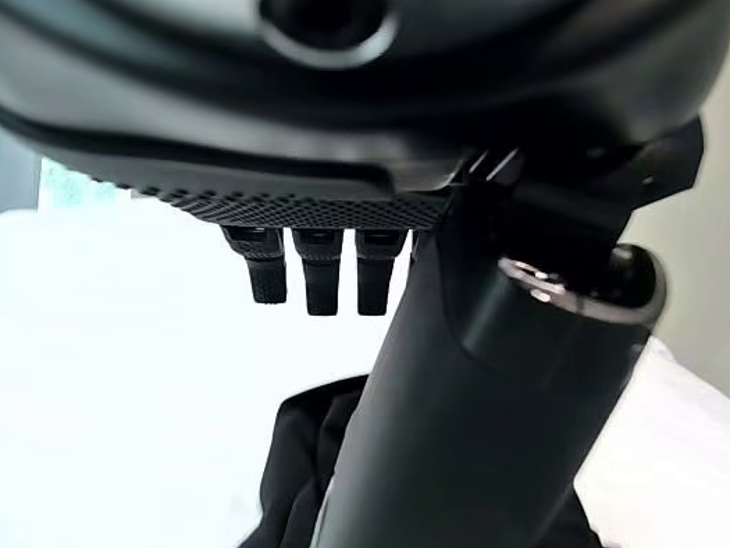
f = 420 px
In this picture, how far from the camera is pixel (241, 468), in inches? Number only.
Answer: 10.3
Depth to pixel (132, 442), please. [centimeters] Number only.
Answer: 25.7
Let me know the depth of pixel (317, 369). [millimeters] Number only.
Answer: 390
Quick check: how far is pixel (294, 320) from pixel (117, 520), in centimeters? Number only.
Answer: 27.0
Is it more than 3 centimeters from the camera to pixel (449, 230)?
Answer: Yep
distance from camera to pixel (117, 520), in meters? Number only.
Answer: 0.209
